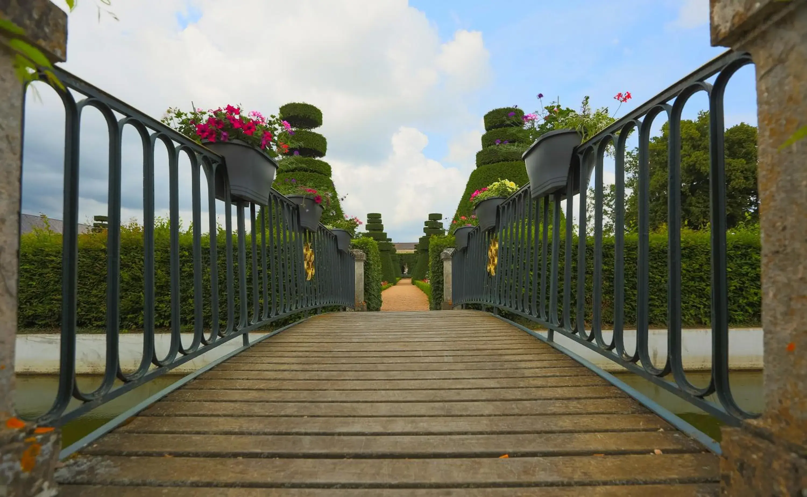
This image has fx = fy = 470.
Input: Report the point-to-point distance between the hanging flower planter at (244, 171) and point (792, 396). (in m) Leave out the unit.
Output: 2.34
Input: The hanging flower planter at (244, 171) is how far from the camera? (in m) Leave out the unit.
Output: 2.40
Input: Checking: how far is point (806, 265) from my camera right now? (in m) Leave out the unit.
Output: 1.30
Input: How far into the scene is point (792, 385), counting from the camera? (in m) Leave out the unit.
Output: 1.32
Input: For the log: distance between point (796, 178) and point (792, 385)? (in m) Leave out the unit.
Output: 0.58
